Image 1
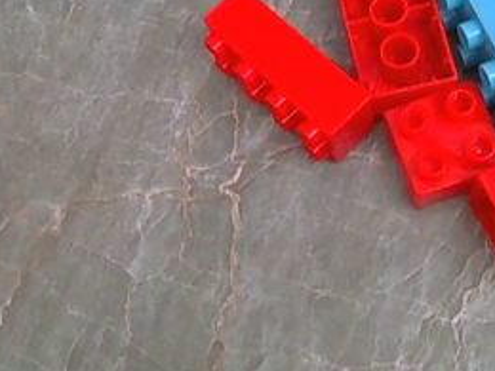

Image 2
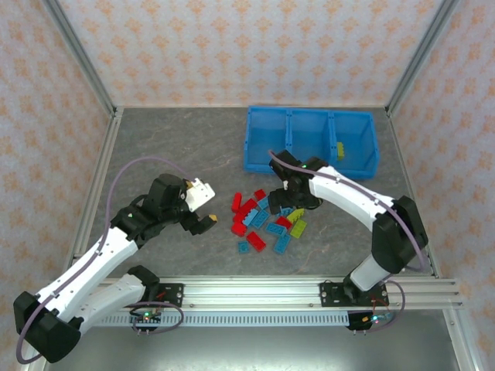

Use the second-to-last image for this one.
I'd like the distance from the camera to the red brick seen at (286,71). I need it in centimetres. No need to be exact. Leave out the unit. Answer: 25
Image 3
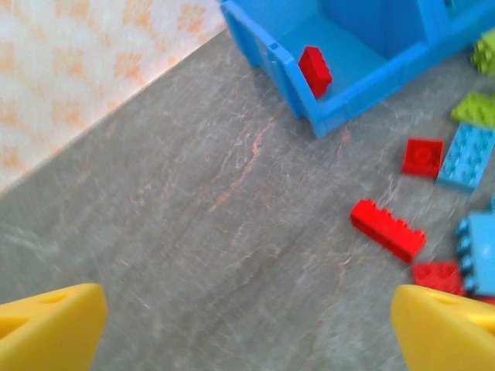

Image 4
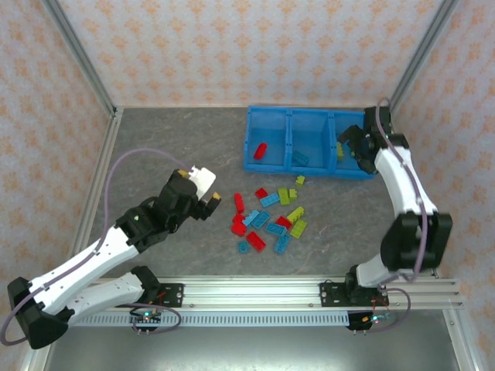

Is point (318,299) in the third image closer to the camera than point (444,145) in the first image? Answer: Nope.
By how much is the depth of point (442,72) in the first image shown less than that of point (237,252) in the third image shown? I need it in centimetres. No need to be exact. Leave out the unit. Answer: 8
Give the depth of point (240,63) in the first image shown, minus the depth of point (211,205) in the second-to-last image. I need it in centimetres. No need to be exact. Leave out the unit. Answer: -12
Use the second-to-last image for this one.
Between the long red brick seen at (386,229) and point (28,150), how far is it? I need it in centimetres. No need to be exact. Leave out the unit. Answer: 61
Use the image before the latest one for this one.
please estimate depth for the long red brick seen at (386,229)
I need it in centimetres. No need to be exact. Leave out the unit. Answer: 27
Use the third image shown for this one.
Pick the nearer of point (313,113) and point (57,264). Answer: point (313,113)
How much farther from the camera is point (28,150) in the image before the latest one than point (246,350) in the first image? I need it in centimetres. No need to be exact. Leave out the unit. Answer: 31
